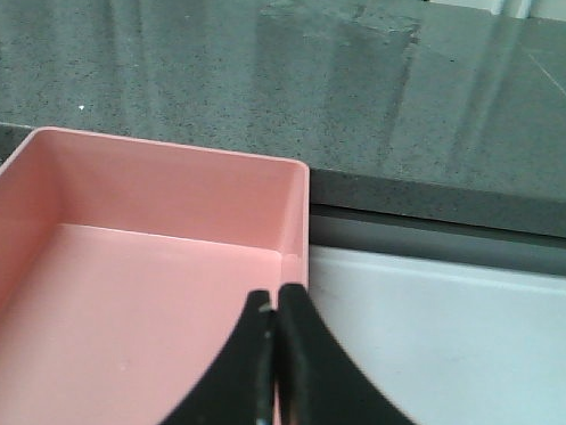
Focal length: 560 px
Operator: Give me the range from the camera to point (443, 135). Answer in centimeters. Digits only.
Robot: 58.8
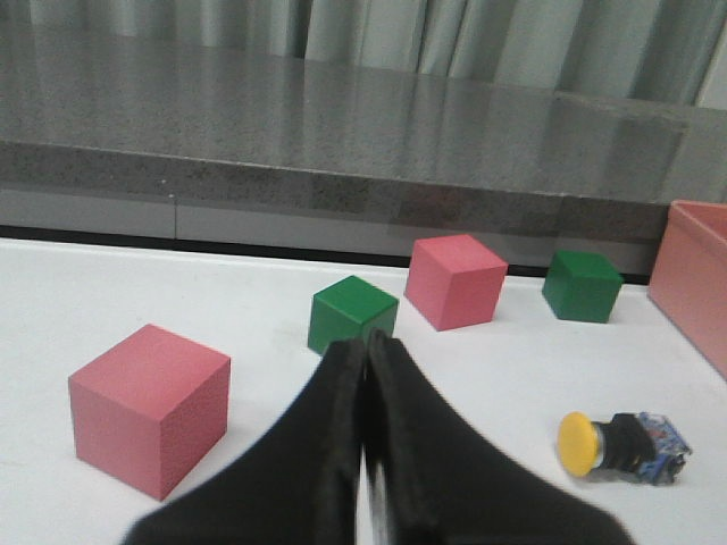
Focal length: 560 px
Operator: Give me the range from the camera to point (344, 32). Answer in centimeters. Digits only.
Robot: 107.4
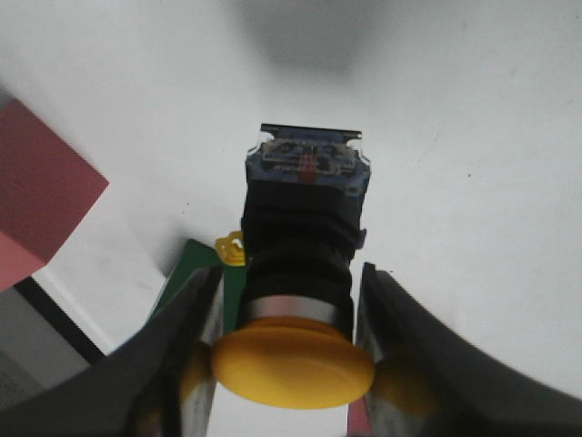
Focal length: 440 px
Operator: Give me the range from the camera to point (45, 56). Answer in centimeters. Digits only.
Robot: 19.5
